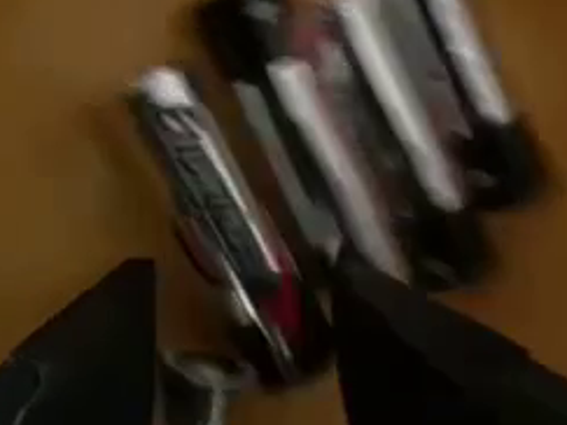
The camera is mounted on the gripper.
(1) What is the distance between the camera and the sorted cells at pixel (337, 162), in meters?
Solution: ~0.108 m
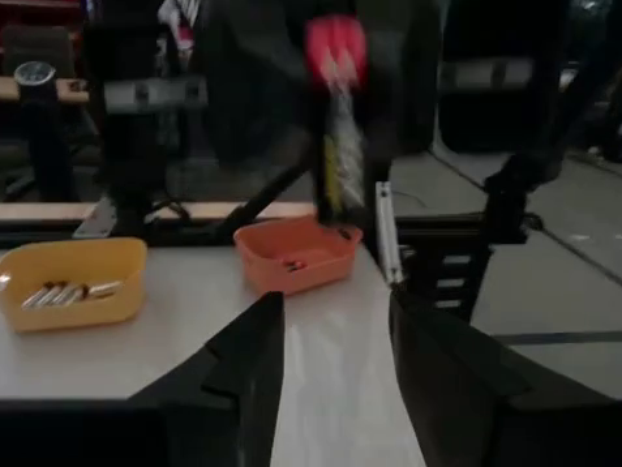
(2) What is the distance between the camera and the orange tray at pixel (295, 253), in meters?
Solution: ~0.608 m
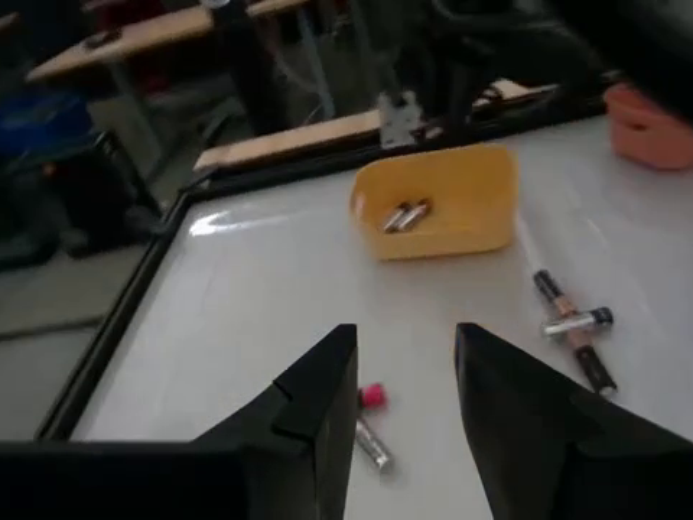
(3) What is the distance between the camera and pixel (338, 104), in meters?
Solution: ~3.015 m
